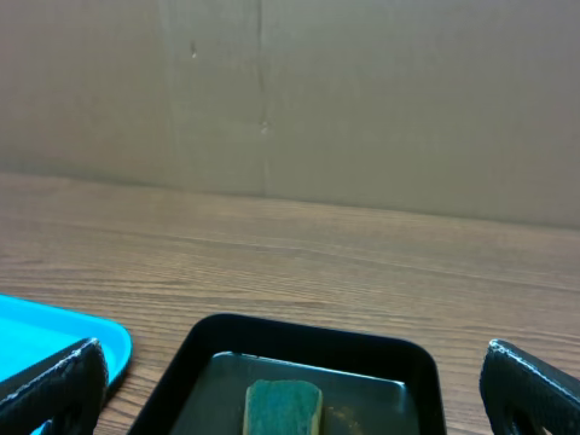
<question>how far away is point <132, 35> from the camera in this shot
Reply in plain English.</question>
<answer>That's 58.0 centimetres.</answer>
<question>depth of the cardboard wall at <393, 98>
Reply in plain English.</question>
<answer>Somewhere near 53.8 centimetres.</answer>
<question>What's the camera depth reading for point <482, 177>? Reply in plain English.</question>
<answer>That's 55.9 centimetres.</answer>
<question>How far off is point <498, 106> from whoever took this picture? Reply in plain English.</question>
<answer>The camera is 51.2 centimetres from point <498, 106>.</answer>
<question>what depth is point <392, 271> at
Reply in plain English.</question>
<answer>Looks like 46.1 centimetres.</answer>
